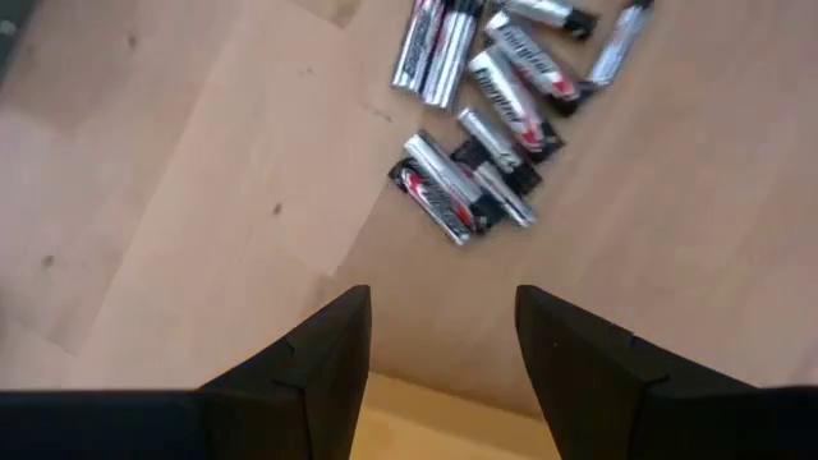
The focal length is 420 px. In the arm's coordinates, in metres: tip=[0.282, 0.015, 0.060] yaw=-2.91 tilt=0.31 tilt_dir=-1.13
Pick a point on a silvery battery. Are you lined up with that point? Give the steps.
Silvery battery: pixel (410, 78)
Going straight down, the gripper lands at: (447, 270)
Error right in the image ≈ -0.015 m
Error up in the image ≈ 0.079 m
Image right, in the arm's axes = (cos(yaw), sin(yaw)) = (cos(-2.91), sin(-2.91)) = (-0.973, -0.230)
Image up, in the arm's axes = (-sin(yaw), cos(yaw)) = (0.230, -0.973)
Move = error right * image right + error up * image up = -0.015 * (-0.973, -0.230) + 0.079 * (0.230, -0.973) = (0.033, -0.073) m
New position = tip + move = (0.282, 0.015) + (0.033, -0.073) = (0.315, -0.058) m
Length of the move = sqrt(0.033^2 + (-0.073)^2) = 0.080 m
Lined up (within 0.02 m)? 0.080 >= 0.02, so no
